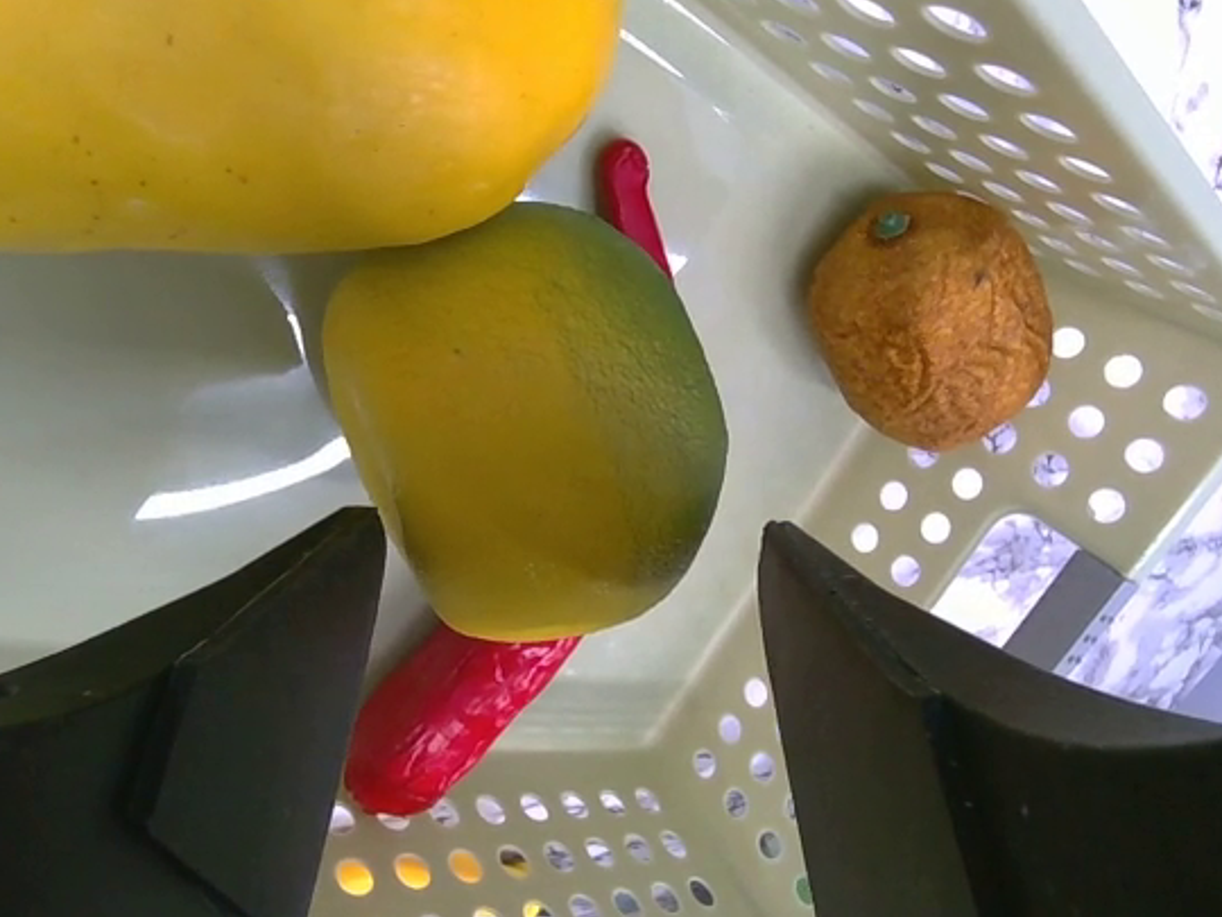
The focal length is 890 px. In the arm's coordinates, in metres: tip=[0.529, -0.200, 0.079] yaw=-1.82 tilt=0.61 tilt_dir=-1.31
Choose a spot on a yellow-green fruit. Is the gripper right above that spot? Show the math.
Yellow-green fruit: at (530, 422)
Where the gripper would land: (563, 541)
Gap right in the image ≈ -0.009 m
Gap up in the image ≈ 0.033 m
Image right, in the arm's axes = (cos(yaw), sin(yaw)) = (cos(-1.82), sin(-1.82)) = (-0.247, -0.969)
Image up, in the arm's axes = (-sin(yaw), cos(yaw)) = (0.969, -0.247)
Move = gap right × image right + gap up × image up = -0.009 × (-0.247, -0.969) + 0.033 × (0.969, -0.247) = (0.034, 0.001) m
New position = tip + move = (0.529, -0.200) + (0.034, 0.001) = (0.563, -0.199) m
Distance to move = √(0.034² + 0.001²) = 0.034 m
Lined up (within 0.02 m)? 0.034 ≥ 0.02, so no
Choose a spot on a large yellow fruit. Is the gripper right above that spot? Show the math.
Large yellow fruit: at (213, 60)
Where the gripper would land: (563, 541)
Gap right in the image ≈ -0.038 m
Gap up in the image ≈ 0.081 m
Image right, in the arm's axes = (cos(yaw), sin(yaw)) = (cos(-1.82), sin(-1.82)) = (-0.247, -0.969)
Image up, in the arm's axes = (-sin(yaw), cos(yaw)) = (0.969, -0.247)
Move = gap right × image right + gap up × image up = -0.038 × (-0.247, -0.969) + 0.081 × (0.969, -0.247) = (0.088, 0.017) m
New position = tip + move = (0.529, -0.200) + (0.088, 0.017) = (0.617, -0.183) m
Distance to move = √(0.088² + 0.017²) = 0.090 m
Lined up (within 0.02 m)? 0.090 ≥ 0.02, so no
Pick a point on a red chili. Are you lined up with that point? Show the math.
Red chili: at (465, 698)
Where the gripper would land: (563, 541)
Gap right in the image ≈ -0.012 m
Gap up in the image ≈ -0.061 m
Image right, in the arm's axes = (cos(yaw), sin(yaw)) = (cos(-1.82), sin(-1.82)) = (-0.247, -0.969)
Image up, in the arm's axes = (-sin(yaw), cos(yaw)) = (0.969, -0.247)
Move = gap right × image right + gap up × image up = -0.012 × (-0.247, -0.969) + (-0.061) × (0.969, -0.247) = (-0.056, 0.027) m
New position = tip + move = (0.529, -0.200) + (-0.056, 0.027) = (0.473, -0.173) m
Distance to move = √((-0.056)² + 0.027²) = 0.062 m
Lined up (within 0.02 m)? 0.062 ≥ 0.02, so no
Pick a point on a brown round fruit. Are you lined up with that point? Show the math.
Brown round fruit: at (933, 318)
Where the gripper would land: (563, 541)
Gap right in the image ≈ 0.096 m
Gap up in the image ≈ 0.012 m
Image right, in the arm's axes = (cos(yaw), sin(yaw)) = (cos(-1.82), sin(-1.82)) = (-0.247, -0.969)
Image up, in the arm's axes = (-sin(yaw), cos(yaw)) = (0.969, -0.247)
Move = gap right × image right + gap up × image up = 0.096 × (-0.247, -0.969) + 0.012 × (0.969, -0.247) = (-0.012, -0.096) m
New position = tip + move = (0.529, -0.200) + (-0.012, -0.096) = (0.517, -0.296) m
Distance to move = √((-0.012)² + (-0.096)²) = 0.097 m
Lined up (within 0.02 m)? 0.097 ≥ 0.02, so no
